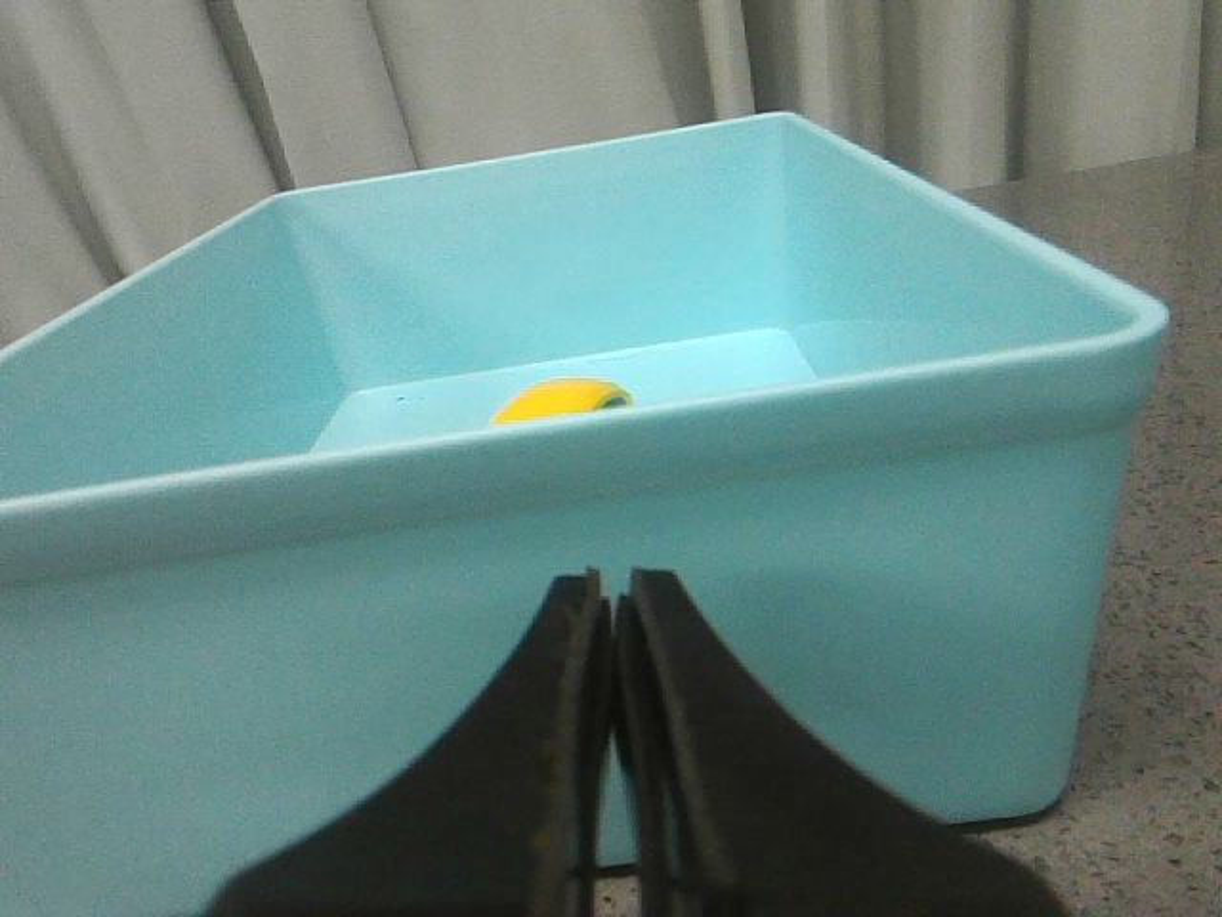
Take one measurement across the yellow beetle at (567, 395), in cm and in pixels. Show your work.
Physical size ≈ 4.0 cm
Edges: (506, 405), (621, 387)
Size in the image = √((621 - 506)² + (405 - 387)²) = 116 px
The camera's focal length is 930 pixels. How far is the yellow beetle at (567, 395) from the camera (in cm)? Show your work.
Depth = focal length × physical size / size in the image = 930 × 4.0 / 116 = 32.1 cm
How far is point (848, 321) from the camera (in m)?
0.328
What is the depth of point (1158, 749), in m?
0.193
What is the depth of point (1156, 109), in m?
0.654
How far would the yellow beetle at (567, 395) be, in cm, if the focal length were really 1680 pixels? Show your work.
Depth = focal length × physical size / size in the image = 1680 × 4.0 / 116 = 57.9 cm
